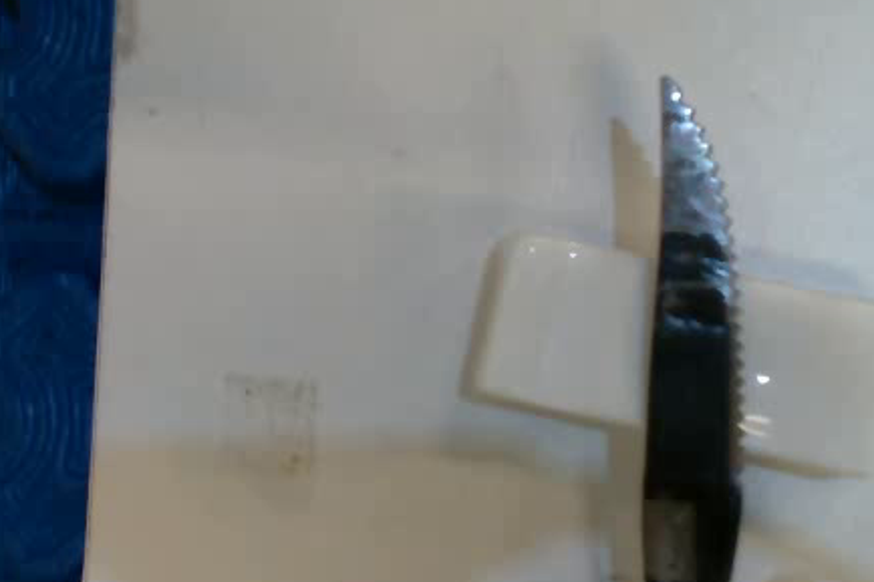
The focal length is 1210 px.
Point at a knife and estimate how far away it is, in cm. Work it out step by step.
Location: (691, 460)
Edges: (645, 451), (740, 451)
Size in pixels = 740 - 645 = 95 px
True size ~ 1.7 cm
Depth = focal length * true size / size in pixels = 1210 * 1.7 / 95 = 21.7 cm
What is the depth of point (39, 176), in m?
0.473
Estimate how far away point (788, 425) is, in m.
0.226
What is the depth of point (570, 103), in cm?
23.9
